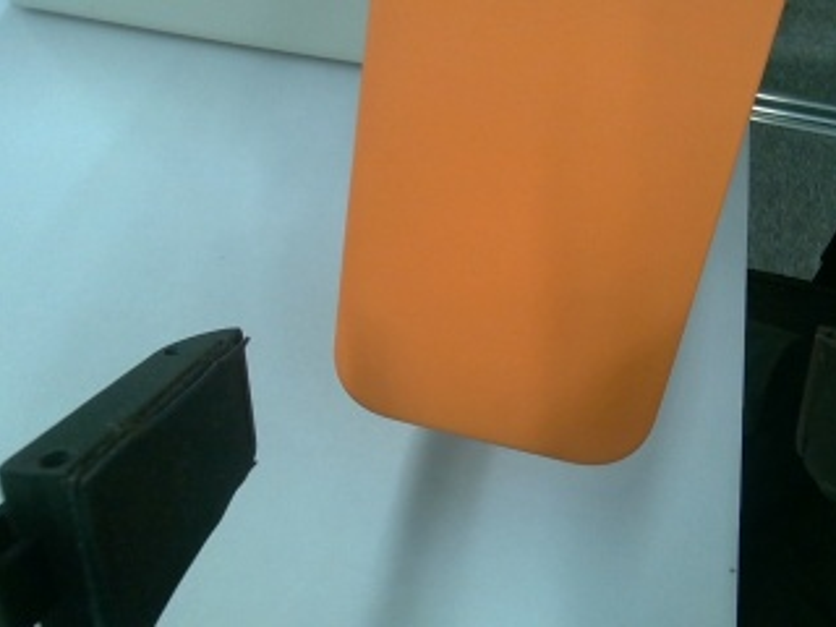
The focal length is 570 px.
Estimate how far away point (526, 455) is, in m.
0.183
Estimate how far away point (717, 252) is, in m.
0.219
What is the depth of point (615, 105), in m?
0.104
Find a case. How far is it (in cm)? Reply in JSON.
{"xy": [539, 223], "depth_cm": 11.3}
